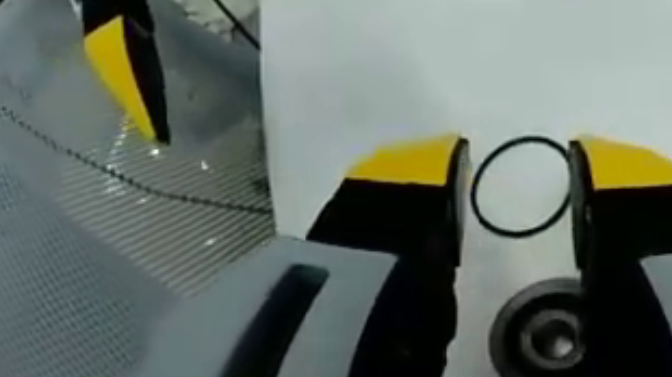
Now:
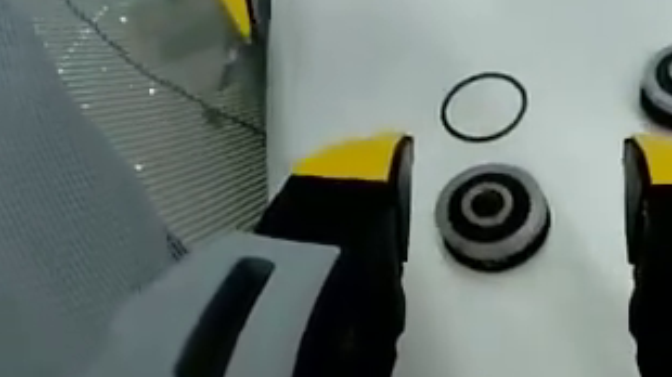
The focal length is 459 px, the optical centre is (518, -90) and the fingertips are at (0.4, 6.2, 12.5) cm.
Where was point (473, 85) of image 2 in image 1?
[506, 156]
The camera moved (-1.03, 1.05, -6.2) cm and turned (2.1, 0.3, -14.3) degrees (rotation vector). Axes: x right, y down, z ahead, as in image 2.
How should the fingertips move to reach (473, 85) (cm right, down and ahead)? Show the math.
Same point in image 1: (506, 156)
Lens distortion: too large to triangulate
Estimated depth ≈ 22.3 cm
Right of the camera ≈ -2.3 cm
Down from the camera ≈ 9.0 cm
From the fingertips = (right, down, depth) − fingertips = (-2.3, 9.0, 22.3) − (0.4, 6.2, 12.5) = (-2.7, 2.8, 9.8) cm
Is that point where the fingertips would close? no
